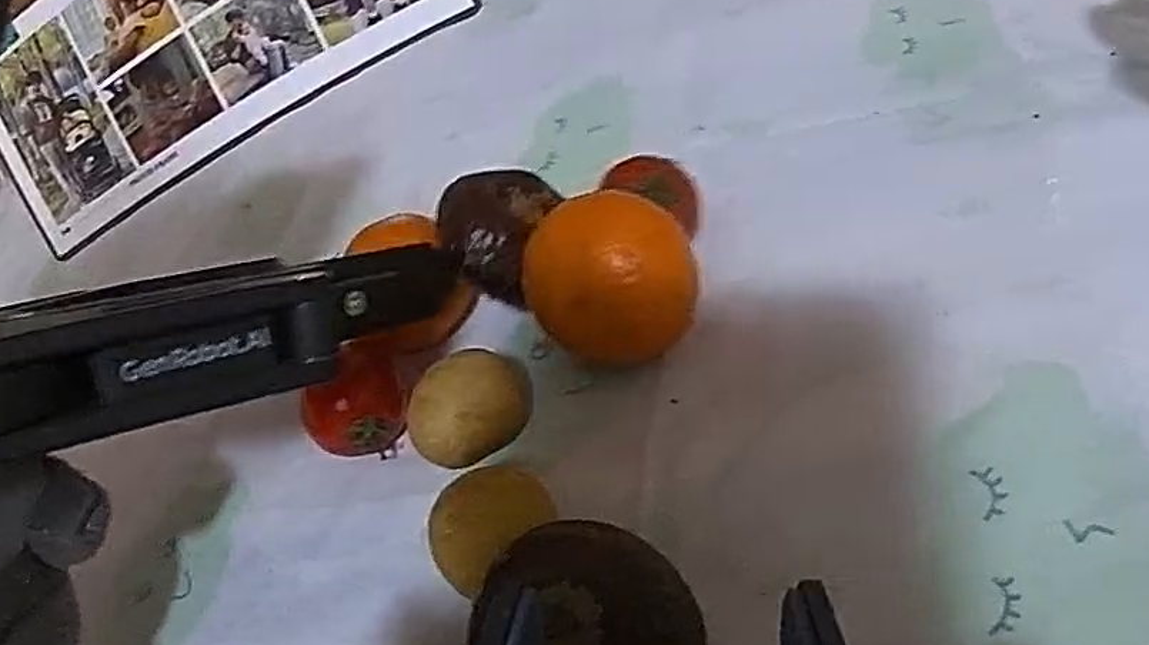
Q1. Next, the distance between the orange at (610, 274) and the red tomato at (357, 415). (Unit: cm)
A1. 7cm or so.

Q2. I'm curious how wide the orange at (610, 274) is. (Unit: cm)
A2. Close to 4cm.

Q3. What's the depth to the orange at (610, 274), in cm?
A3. About 19cm.

